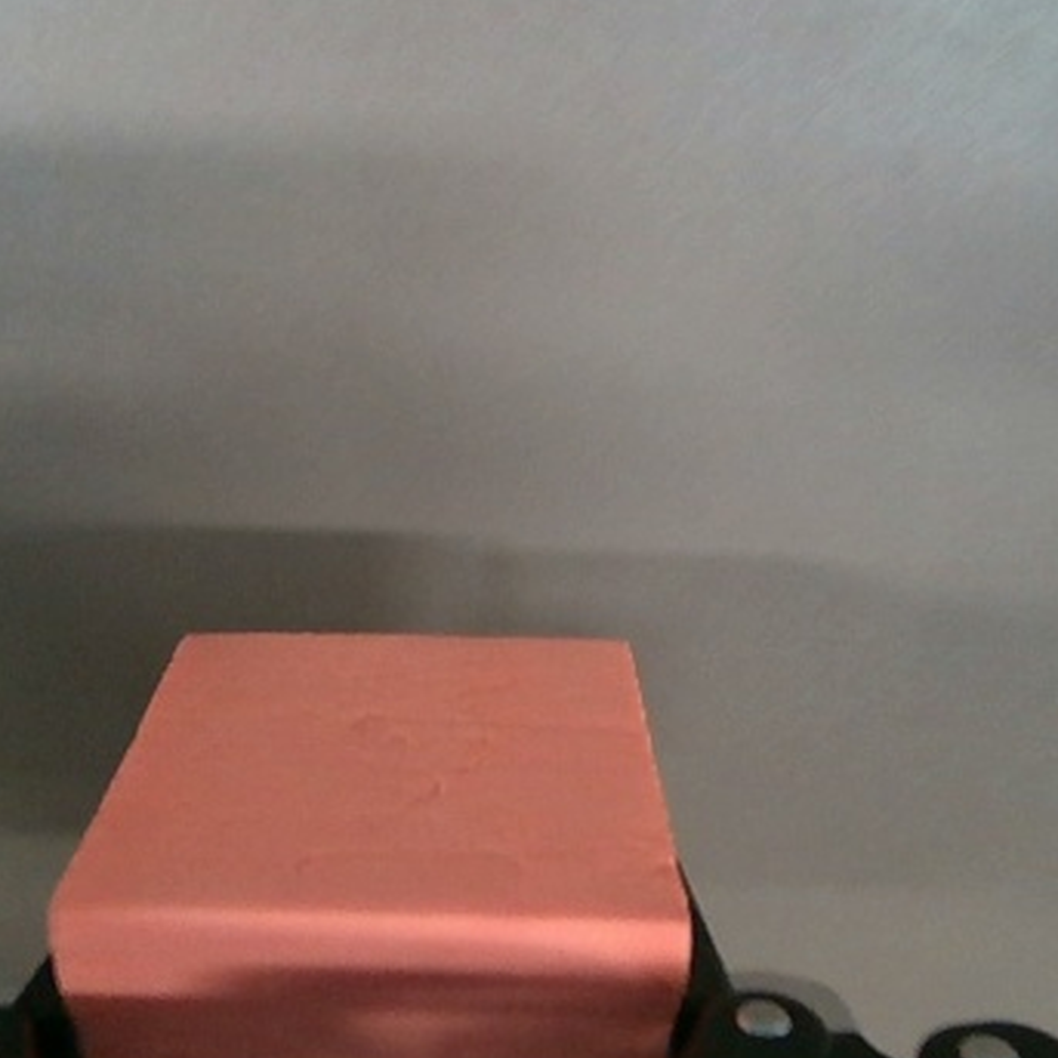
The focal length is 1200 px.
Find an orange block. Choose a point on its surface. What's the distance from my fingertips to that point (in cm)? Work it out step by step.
Where the fingertips would meet: pixel (396, 895), depth ≈ 16.4 cm
Orange block: pixel (368, 911), depth ≈ 11.2 cm
Ahead = object depth − fingertip depth = 11.2 − 16.4 = -5.2 cm
Right of the fingertips ≈ 0.1 cm
Down from the fingertips ≈ -1.8 cm
Distance = √(ahead² + right² + down²) = √((-5.2)² + 0.1² + (-1.8)²) = 5.5 cm
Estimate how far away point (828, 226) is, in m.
0.21
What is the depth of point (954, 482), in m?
0.22
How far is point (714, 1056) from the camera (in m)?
0.11
